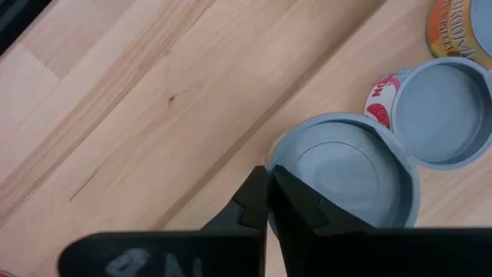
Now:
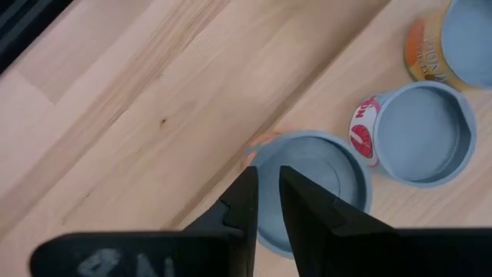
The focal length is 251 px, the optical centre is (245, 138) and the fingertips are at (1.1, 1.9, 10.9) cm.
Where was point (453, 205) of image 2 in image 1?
[471, 189]
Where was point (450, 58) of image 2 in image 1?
[478, 31]
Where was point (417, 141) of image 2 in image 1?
[437, 122]
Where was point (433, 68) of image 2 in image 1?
[459, 44]
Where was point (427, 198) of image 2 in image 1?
[444, 181]
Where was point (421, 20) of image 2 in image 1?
out of view
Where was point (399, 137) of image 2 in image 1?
[418, 117]
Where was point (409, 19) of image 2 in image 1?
out of view
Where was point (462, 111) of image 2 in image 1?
[488, 89]
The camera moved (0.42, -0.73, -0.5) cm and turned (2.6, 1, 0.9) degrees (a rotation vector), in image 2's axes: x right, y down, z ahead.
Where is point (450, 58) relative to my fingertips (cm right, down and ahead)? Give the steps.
Match in image 1: (478, 31)
Lens distortion: small
Corrected for the turn = (478, 31) rotated by (-2.6, -1, -0.9) degrees = (464, 42)
Disparity in y = 42 - 58 = -16 px
Pixels from centre = 42 - 138 = -96 px
Depth = (focal length * move down - pixels from centre * move ahead) / disparity = (251 * (-0.73) - (-96) * (-0.5)) / (-16) = (-183.23 - 48) / (-16) = -231.23 / (-16) = 14.5 cm
Right of the camera: about 12.0 cm
Down from the camera: about -4.7 cm
From the fingertips = (right, down, depth) - fingertips = (12.0, -4.7, 14.5) - (1.1, 1.9, 10.9) = (10.9, -6.6, 3.6) cm
Would closing now pinch that exact spot? no
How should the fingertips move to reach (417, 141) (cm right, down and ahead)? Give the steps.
Match in image 1: (437, 122)
Lens distortion: small
Corrected for the turn = (437, 122) rotated by (-2.6, -1, -0.9) degrees = (430, 131)
Disparity in x = 430 - 417 = 13 px
Pixels from centre = 430 - 245 = 185 px
Depth = (focal length * move right - pixels from centre * move ahead) / disparity = (251 * 0.42 - 185 * (-0.5)) / 13 = (105.42 - (-92.5)) / 13 = 197.92 / 13 = 15.2 cm
Right of the camera: about 10.6 cm
Down from the camera: about 0.2 cm
From the fingertips = (right, down, depth) - fingertips = (10.6, 0.2, 15.2) - (1.1, 1.9, 10.9) = (9.5, -1.7, 4.3) cm
Would closing now pinch that exact spot? no
